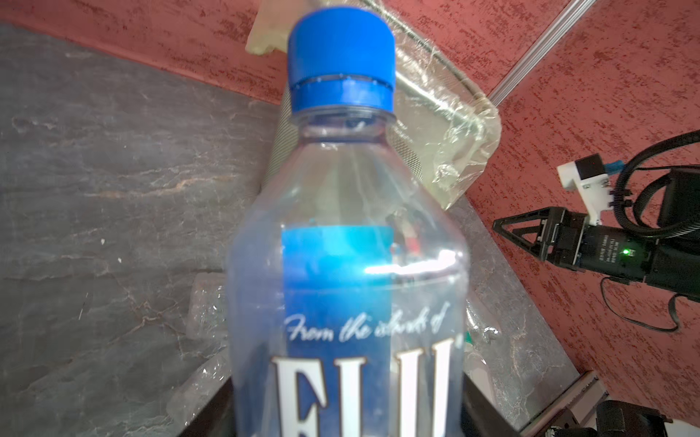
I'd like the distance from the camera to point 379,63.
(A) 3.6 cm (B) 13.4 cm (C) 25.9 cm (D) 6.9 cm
(D) 6.9 cm
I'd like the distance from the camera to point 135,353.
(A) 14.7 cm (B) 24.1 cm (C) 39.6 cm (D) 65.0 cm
(B) 24.1 cm
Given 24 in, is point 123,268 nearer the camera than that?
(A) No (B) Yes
(B) Yes
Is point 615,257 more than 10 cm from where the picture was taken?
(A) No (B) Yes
(B) Yes
